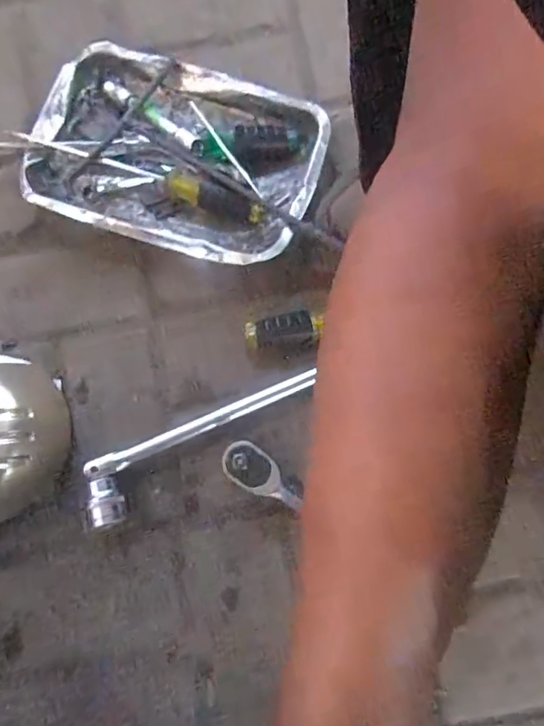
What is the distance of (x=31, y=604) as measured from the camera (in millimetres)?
498

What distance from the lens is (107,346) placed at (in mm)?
547

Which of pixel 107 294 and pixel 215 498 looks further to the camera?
pixel 107 294

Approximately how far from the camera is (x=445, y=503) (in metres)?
0.174

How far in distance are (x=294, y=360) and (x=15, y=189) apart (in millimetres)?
376

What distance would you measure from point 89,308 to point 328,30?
1.399 ft

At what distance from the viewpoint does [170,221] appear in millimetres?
565

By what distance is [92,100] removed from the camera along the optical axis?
1.914ft

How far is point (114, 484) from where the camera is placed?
0.487 meters

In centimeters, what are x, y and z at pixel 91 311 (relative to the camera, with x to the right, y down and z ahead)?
(-19.4, -5.6, 55.7)

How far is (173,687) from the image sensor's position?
47.4cm

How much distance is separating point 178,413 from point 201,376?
4.5cm

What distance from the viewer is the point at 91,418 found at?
1.698ft

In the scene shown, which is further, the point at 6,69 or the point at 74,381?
the point at 6,69

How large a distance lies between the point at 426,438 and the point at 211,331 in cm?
39.3

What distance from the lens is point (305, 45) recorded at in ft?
2.010

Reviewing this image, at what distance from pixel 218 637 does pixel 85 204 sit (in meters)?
0.462

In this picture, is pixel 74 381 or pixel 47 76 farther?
pixel 47 76

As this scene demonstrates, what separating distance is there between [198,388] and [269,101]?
12.75 inches

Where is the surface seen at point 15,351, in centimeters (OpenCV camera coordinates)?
(-26.8, -1.2, 54.0)

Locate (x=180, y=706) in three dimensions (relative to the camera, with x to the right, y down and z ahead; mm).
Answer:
(-83, 310, 469)
